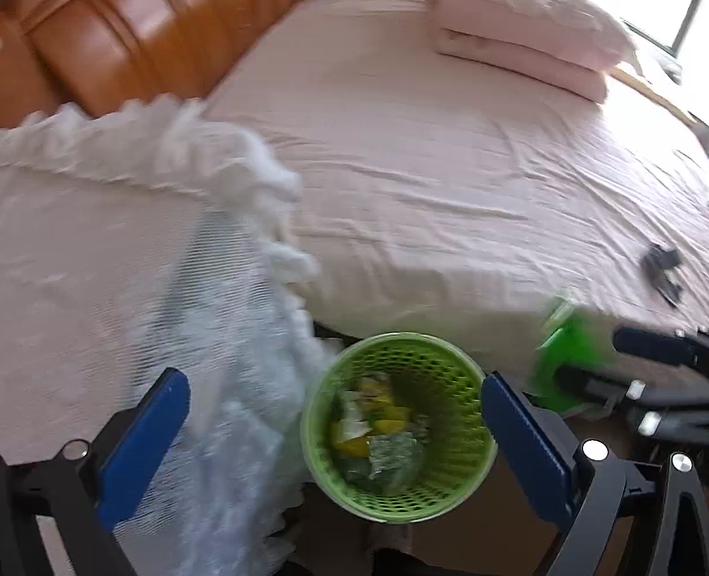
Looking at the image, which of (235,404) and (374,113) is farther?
(374,113)

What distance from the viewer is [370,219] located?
24.73 inches

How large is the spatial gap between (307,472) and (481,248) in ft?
1.638

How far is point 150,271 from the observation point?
22.0cm

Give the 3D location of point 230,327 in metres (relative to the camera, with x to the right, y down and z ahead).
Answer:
(-0.093, 0.030, 0.258)

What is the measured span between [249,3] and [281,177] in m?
0.970

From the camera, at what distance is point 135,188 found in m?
0.252

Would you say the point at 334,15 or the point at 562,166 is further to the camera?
the point at 334,15

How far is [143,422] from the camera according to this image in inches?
3.18

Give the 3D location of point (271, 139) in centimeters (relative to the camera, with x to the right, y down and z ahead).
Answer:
(-17.6, -32.0, 71.3)

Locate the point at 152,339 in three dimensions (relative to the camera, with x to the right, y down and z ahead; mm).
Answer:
(-129, 34, 205)

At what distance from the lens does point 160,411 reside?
0.298ft

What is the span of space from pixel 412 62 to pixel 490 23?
281mm

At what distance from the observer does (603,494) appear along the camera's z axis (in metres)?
0.055

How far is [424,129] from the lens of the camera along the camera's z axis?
0.760 m

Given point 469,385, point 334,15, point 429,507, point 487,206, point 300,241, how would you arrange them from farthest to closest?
point 334,15 → point 487,206 → point 300,241 → point 469,385 → point 429,507

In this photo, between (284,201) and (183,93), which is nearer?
(284,201)

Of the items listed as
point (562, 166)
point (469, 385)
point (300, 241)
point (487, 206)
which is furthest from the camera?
point (562, 166)

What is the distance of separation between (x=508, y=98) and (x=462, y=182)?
1.429 ft

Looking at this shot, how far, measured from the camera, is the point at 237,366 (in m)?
0.278

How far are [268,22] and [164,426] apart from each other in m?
1.308

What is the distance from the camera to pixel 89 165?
263 millimetres

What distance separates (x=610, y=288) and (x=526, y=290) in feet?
0.700
